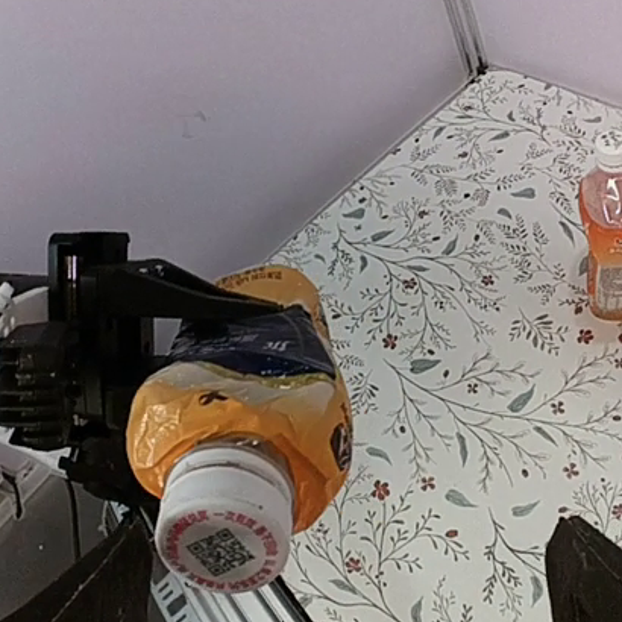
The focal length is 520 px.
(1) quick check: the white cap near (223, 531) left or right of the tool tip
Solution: My answer: left.
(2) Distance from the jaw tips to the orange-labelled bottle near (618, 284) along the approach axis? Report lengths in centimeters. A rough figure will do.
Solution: Around 29 centimeters forward.
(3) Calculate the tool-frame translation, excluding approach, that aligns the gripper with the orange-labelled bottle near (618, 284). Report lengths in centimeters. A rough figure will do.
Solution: It's 23 centimeters right and 8 centimeters down.
